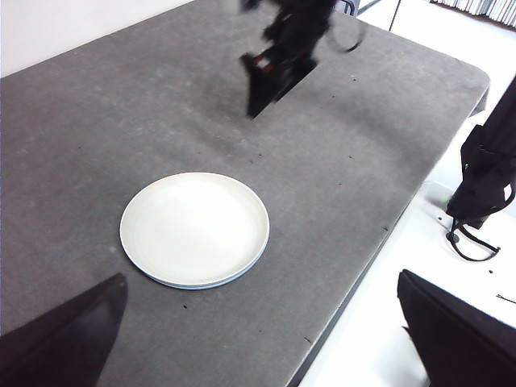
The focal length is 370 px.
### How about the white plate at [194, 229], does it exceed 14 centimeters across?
Yes

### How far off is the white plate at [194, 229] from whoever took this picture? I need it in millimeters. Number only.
538

